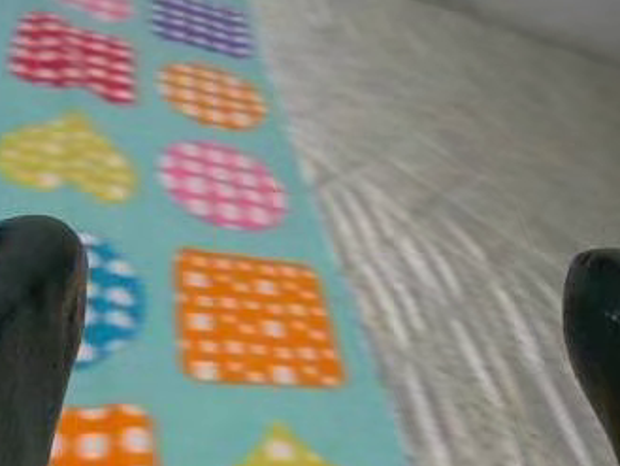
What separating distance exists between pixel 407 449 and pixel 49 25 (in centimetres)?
57.2

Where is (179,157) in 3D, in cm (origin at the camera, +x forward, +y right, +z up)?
(73.6, -12.5, 7.2)

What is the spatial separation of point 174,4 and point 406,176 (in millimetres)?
370

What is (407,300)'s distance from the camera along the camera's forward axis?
71.0 centimetres

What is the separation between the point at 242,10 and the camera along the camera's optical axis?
1.050 meters

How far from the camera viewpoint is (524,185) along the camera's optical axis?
99.5 cm

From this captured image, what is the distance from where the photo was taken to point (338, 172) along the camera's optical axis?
32.86 inches

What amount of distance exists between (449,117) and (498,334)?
42.7 centimetres

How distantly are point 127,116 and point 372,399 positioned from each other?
0.367m

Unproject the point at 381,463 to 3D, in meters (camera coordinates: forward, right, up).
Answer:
(0.548, 0.050, -0.162)

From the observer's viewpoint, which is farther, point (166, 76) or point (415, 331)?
point (166, 76)

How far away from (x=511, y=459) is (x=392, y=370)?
11.2 cm

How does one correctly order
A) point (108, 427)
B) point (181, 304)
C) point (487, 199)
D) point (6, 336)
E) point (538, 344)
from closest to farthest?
point (6, 336) < point (108, 427) < point (181, 304) < point (538, 344) < point (487, 199)

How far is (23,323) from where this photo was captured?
0.077 m

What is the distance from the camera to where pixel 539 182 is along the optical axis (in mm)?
1025

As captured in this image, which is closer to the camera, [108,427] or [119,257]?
[108,427]

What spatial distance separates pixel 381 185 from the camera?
2.791ft

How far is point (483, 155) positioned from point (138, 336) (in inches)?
24.03

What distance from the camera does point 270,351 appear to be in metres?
0.590

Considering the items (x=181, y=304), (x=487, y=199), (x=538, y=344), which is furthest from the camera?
(x=487, y=199)

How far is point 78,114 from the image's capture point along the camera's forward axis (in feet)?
2.366

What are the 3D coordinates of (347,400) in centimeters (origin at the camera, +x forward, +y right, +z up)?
(58.1, 2.8, -12.6)

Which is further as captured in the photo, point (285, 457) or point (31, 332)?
point (285, 457)
